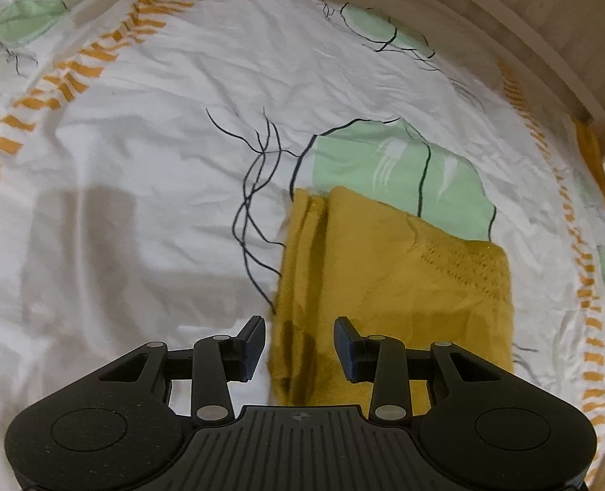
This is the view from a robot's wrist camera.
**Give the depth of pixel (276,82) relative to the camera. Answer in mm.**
~315 mm

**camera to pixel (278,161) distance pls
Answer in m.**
~0.260 m

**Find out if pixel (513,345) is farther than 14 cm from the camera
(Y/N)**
Y

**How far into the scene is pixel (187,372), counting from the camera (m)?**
~0.089 m

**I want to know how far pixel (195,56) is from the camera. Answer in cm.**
~29.2 cm

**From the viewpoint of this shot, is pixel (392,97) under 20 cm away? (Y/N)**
N

